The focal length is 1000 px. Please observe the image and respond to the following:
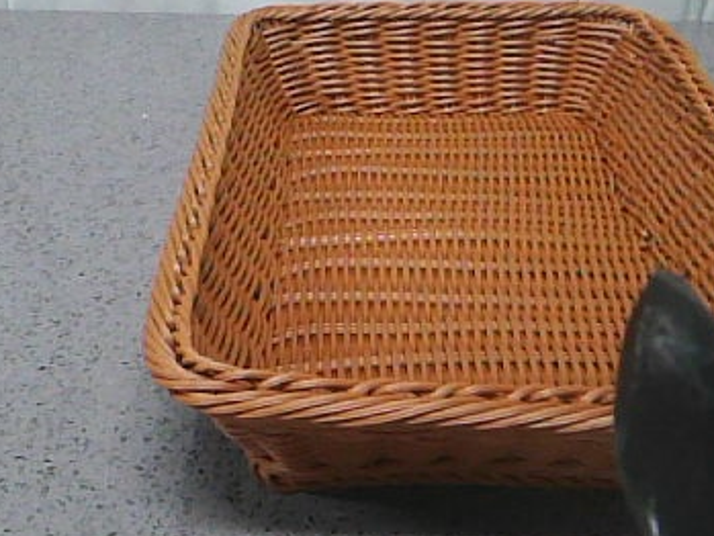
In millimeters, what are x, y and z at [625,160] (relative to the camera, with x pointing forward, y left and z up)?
(519, -137, 55)

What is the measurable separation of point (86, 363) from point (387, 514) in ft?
0.458

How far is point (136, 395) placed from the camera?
39.3cm

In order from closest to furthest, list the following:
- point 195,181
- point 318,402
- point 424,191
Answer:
point 318,402 < point 195,181 < point 424,191

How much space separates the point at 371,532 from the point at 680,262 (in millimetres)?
192

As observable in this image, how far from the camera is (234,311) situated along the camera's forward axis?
0.385m

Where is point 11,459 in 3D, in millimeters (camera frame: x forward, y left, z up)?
(364, 123, -68)

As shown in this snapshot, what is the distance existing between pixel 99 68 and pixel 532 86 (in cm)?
28.7

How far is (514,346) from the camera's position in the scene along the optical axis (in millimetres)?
412

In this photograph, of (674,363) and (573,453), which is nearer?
(674,363)

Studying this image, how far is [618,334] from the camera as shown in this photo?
422mm

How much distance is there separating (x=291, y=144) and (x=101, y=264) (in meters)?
0.135

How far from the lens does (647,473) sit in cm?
10.0

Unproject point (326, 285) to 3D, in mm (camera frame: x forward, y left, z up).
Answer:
(442, 13, -8)

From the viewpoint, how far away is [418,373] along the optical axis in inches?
15.71

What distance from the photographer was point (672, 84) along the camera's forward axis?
0.500 m

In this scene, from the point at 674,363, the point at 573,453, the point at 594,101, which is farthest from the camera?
the point at 594,101

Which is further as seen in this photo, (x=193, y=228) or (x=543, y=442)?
(x=193, y=228)

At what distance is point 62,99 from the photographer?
24.17 inches

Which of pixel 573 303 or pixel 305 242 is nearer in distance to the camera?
pixel 573 303

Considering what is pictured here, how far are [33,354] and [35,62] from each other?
31.7 centimetres

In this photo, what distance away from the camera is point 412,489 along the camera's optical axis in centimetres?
35.8

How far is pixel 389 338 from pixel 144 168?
20.0cm
